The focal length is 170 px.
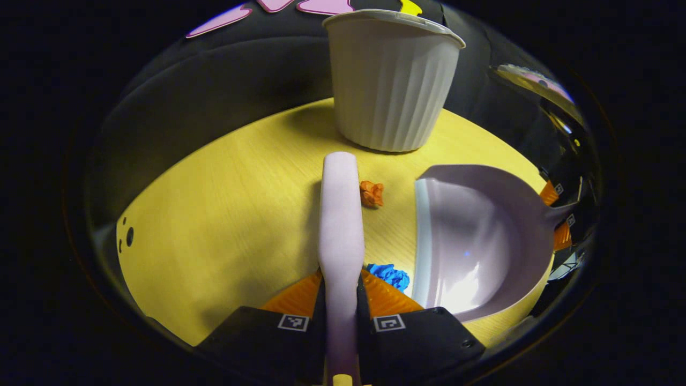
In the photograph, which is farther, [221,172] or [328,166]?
[221,172]

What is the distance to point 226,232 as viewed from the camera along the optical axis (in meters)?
0.160

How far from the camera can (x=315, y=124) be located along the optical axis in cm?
28.9

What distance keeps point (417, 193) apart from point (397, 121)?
10.8 cm

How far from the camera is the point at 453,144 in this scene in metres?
0.285

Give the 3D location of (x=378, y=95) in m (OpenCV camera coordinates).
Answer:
(0.042, -0.134, 0.163)

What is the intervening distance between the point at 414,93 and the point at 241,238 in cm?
26.9

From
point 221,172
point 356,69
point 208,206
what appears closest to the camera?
point 356,69

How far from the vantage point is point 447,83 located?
0.140 metres

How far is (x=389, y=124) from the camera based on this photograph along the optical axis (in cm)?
19.6

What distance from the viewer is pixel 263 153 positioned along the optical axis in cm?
23.9

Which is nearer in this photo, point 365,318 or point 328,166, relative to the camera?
point 365,318

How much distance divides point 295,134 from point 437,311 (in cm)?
31.4

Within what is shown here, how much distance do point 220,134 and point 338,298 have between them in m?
0.354

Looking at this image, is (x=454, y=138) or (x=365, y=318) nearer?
(x=365, y=318)

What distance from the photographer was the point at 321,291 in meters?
0.104

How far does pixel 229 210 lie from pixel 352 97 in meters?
0.221

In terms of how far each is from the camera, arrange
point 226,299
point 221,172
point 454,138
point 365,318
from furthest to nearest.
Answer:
1. point 454,138
2. point 221,172
3. point 226,299
4. point 365,318

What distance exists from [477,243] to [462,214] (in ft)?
0.159

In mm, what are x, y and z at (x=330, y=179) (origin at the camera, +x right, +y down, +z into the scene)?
(-9, -17, 145)

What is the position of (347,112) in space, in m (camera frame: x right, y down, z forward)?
(0.007, -0.134, 0.210)

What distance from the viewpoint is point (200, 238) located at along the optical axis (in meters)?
0.151

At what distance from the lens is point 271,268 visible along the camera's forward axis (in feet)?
0.473
